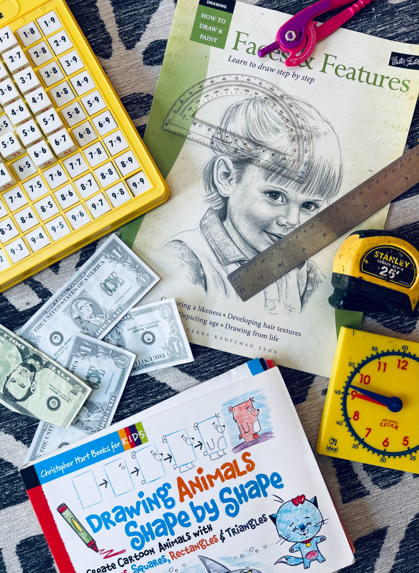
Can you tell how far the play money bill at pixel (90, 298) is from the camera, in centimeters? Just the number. 47.1
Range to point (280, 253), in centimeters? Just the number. 47.6
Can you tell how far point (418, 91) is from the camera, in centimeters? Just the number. 48.1
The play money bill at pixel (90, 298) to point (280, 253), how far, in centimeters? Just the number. 18.1
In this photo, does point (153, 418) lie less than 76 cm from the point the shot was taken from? yes
